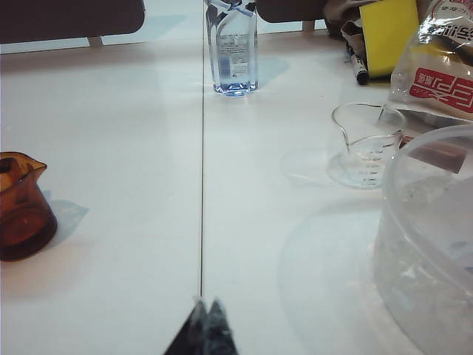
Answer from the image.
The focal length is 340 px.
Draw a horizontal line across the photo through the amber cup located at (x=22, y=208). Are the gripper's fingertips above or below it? In the photo, the gripper's fingertips are below the amber cup located at (x=22, y=208).
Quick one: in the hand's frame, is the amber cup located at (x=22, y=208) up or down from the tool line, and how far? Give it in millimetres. Move 61 mm down.
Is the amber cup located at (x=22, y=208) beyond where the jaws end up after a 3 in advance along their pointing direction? yes
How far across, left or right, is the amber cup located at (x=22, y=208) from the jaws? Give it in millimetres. Close to 147 mm to the left.
